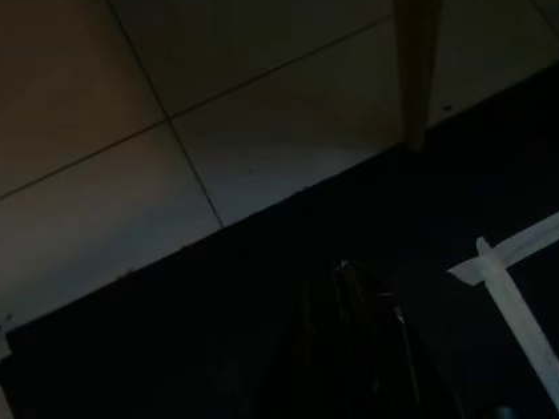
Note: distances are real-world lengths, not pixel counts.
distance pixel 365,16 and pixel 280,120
19.8 cm
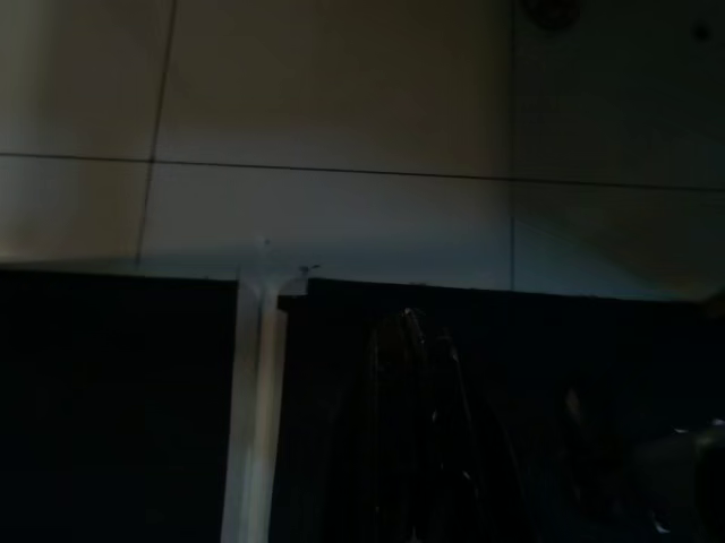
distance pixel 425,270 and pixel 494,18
46.0 cm
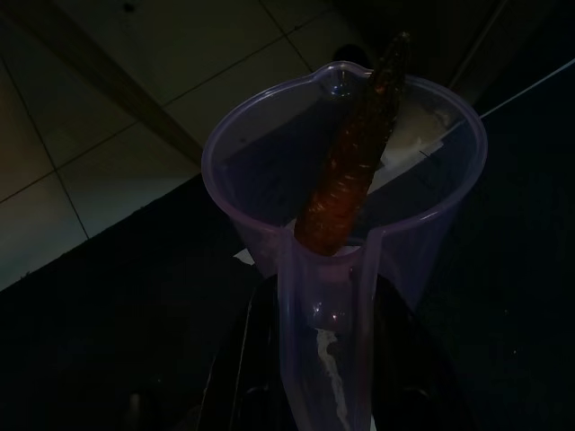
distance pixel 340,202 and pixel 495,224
57.9 cm
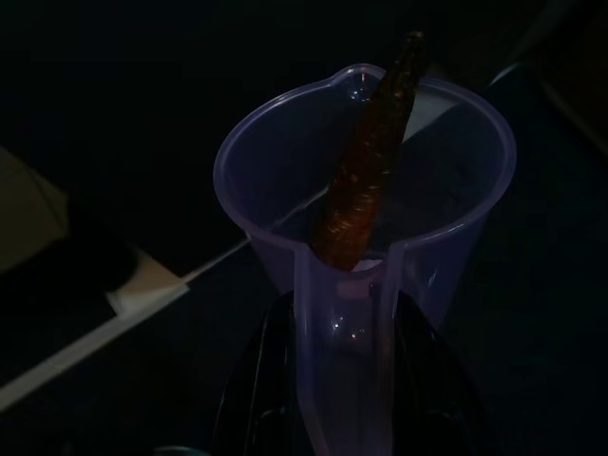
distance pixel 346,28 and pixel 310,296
30.6 cm
